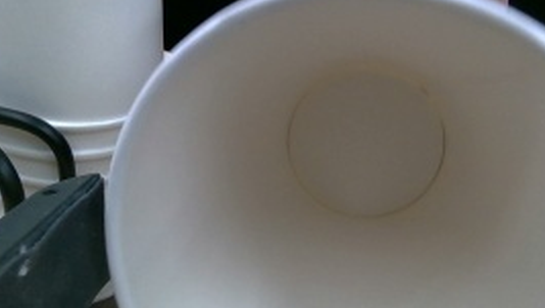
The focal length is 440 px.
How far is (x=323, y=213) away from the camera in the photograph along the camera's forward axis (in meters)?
0.145

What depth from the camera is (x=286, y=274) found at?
0.116 metres

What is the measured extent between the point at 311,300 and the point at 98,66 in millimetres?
119

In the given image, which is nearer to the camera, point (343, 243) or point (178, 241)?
point (178, 241)

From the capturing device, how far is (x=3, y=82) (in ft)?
0.536

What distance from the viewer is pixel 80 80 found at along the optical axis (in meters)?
0.168

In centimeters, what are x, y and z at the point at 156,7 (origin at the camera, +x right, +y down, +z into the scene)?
(-4.8, -6.1, 18.5)

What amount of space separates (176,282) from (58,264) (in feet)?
0.082

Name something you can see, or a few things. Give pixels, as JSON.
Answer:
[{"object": "cup", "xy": [364, 135]}]

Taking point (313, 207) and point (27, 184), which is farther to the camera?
point (27, 184)

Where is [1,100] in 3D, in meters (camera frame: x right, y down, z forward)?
(-0.102, -0.020, 0.166)

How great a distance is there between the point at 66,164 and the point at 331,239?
10.9 centimetres

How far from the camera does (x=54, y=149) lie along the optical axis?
169mm

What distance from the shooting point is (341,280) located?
0.390 feet

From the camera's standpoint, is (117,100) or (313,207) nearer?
(313,207)

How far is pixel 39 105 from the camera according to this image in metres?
0.167

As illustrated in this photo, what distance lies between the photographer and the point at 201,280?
95 millimetres
